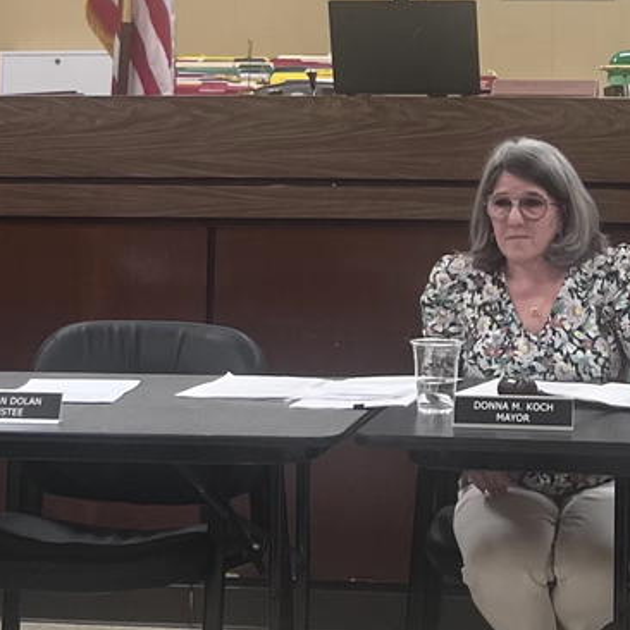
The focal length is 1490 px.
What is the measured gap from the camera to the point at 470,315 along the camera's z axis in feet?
9.32

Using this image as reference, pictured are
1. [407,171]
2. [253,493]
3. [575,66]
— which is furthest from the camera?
[575,66]

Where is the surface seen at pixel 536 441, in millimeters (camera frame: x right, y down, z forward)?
(298, 170, 1998)

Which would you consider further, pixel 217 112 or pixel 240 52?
pixel 240 52

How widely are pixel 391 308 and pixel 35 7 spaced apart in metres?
3.24

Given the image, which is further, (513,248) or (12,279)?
(12,279)

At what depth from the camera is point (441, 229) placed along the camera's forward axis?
354 cm

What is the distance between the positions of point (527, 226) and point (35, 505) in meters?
1.12

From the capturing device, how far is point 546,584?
8.06ft

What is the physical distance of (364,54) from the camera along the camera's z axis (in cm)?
352

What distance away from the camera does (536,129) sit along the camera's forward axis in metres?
3.47

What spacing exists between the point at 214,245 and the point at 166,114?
34 centimetres

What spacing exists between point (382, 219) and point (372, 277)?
142 mm

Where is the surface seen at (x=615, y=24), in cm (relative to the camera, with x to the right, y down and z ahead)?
(118, -114, 585)

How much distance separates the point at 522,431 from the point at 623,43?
4058mm

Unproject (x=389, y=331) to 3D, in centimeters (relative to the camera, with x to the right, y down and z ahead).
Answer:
(18, 4, 355)

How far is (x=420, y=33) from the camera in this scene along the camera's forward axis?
3476 mm

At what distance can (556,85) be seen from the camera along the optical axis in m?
3.85

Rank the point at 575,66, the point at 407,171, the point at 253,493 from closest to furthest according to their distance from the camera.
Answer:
the point at 253,493, the point at 407,171, the point at 575,66

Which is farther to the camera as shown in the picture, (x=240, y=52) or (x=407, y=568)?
(x=240, y=52)

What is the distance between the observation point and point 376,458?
355 centimetres

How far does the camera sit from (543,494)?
8.73 ft

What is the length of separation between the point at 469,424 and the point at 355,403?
0.96 feet
